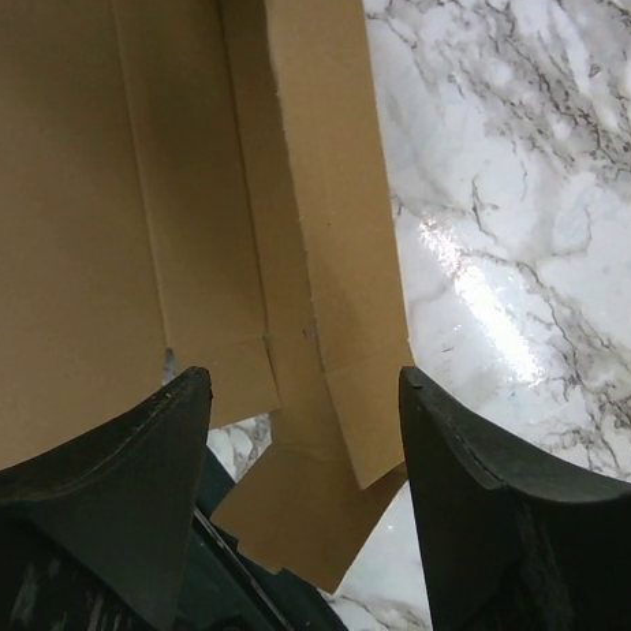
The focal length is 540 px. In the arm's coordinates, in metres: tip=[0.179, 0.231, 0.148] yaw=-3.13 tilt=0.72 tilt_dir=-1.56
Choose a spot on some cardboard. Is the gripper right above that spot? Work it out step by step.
Cardboard: pixel (104, 201)
Where the gripper would land: (312, 303)
Offset right in the picture ≈ -0.081 m
Offset up in the picture ≈ 0.051 m
Picture right, in the arm's axes = (cos(yaw), sin(yaw)) = (cos(-3.13), sin(-3.13)) = (-1.000, -0.012)
Picture up, in the arm's axes = (-sin(yaw), cos(yaw)) = (0.012, -1.000)
Move = offset right * picture right + offset up * picture up = -0.081 * (-1.000, -0.012) + 0.051 * (0.012, -1.000) = (0.082, -0.050) m
New position = tip + move = (0.179, 0.231) + (0.082, -0.050) = (0.261, 0.181) m
Distance to move = sqrt(0.082^2 + (-0.050)^2) = 0.096 m
Lined up (within 0.02 m)? 0.096 >= 0.02, so no
